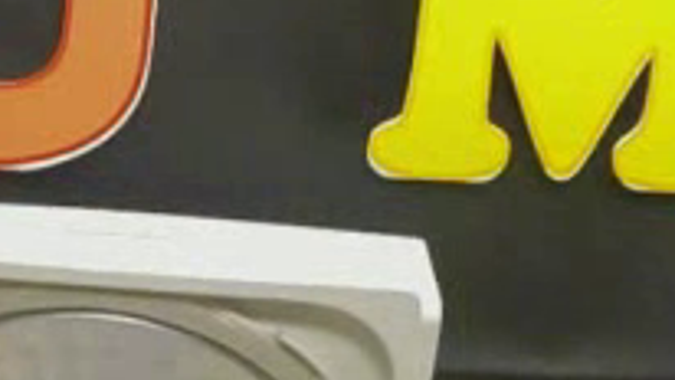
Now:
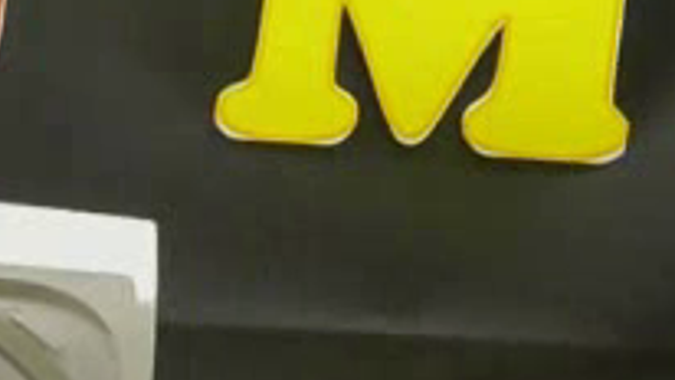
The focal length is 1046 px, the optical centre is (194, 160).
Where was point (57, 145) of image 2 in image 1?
[205, 186]
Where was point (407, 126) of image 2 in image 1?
[559, 161]
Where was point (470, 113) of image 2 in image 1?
[620, 146]
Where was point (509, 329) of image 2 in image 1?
[660, 360]
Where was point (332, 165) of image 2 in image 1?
[485, 202]
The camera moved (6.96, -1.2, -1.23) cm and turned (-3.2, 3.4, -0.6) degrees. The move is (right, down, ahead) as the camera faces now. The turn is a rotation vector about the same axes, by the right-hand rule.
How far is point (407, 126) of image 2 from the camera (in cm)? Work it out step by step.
In image 1: (559, 161)
Lens distortion: too large to triangulate
Depth by eye ≈ 78.5 cm
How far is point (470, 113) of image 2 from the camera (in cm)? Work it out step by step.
In image 1: (620, 146)
Lens distortion: too large to triangulate
Depth by eye ≈ 78.1 cm
